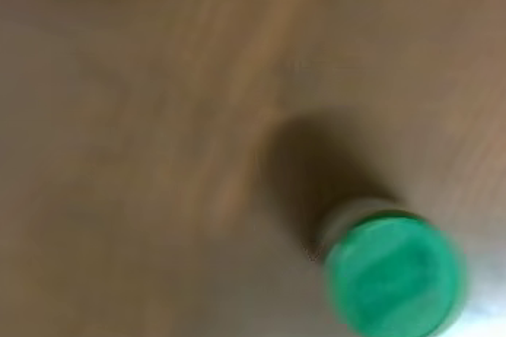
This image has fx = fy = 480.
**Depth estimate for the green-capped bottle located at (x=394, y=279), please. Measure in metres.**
approximately 0.237 metres

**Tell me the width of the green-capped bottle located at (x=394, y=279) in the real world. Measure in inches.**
approximately 2.7 inches

